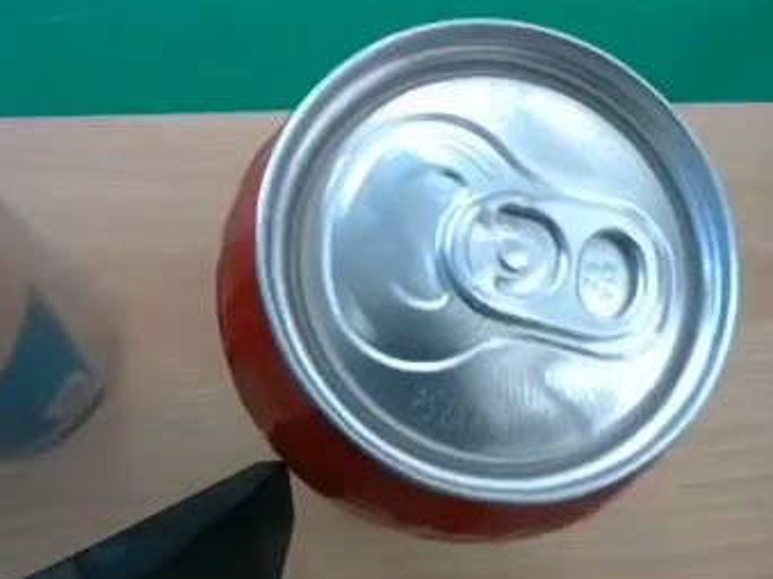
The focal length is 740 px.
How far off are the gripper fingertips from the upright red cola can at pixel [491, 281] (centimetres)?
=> approximately 4.3 cm
